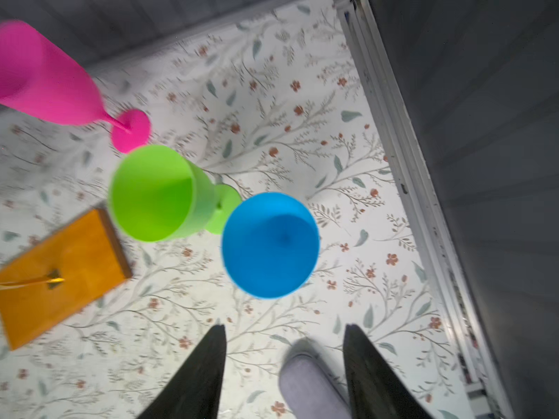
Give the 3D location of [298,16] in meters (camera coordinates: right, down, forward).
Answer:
(0.033, -0.304, 0.388)

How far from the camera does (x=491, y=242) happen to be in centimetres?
28.6

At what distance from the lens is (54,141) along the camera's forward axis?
428 millimetres

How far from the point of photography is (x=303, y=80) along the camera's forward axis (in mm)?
378

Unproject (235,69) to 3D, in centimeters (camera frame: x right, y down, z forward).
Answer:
(-7.4, -22.2, 39.5)

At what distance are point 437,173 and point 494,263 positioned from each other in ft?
0.449

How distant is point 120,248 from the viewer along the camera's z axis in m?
0.391

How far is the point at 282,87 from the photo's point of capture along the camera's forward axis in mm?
381

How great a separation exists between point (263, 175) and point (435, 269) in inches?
11.42

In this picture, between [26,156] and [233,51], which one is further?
[26,156]

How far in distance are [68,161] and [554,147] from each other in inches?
25.26

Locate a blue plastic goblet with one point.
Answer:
[270,244]

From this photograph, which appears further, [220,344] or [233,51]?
[233,51]

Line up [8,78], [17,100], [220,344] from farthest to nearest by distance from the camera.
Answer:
1. [8,78]
2. [17,100]
3. [220,344]

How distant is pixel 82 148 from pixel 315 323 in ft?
1.572

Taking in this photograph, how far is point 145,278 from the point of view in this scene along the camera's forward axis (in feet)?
1.258

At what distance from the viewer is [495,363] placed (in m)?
0.342

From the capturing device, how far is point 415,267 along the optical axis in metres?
0.330
